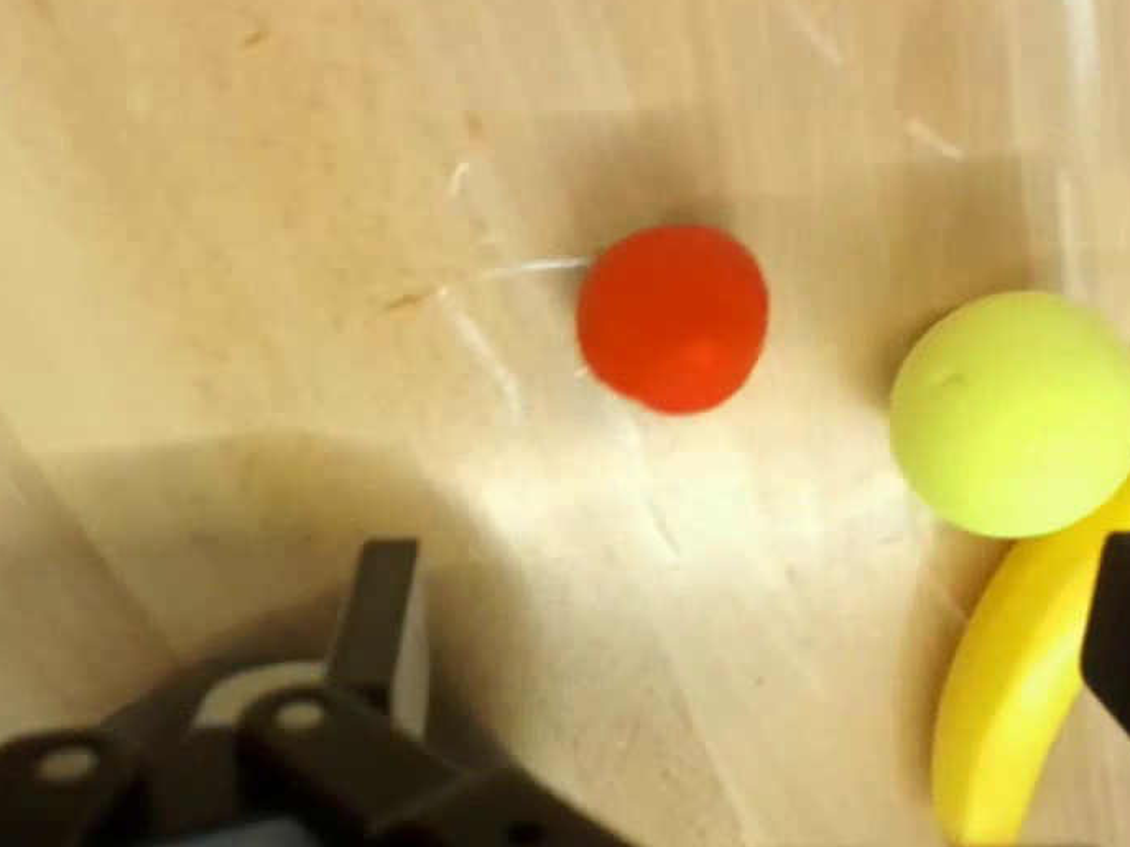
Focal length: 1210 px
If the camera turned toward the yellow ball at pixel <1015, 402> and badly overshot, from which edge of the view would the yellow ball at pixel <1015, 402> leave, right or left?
Left.

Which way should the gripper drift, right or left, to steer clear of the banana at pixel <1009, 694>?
Left.

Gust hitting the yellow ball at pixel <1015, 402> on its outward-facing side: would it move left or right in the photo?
Left.

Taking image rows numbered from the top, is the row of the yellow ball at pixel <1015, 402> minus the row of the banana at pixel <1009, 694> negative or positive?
Negative.

